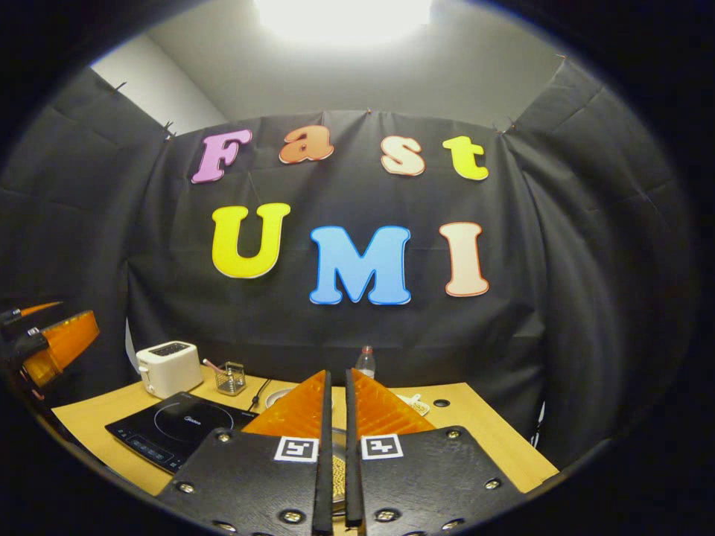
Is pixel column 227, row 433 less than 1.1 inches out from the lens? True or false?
False
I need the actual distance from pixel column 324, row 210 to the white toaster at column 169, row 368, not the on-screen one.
About 32.2 inches
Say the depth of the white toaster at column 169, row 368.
About 17.9 inches
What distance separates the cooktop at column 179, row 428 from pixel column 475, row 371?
About 36.5 inches
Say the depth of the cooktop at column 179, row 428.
About 11.0 inches
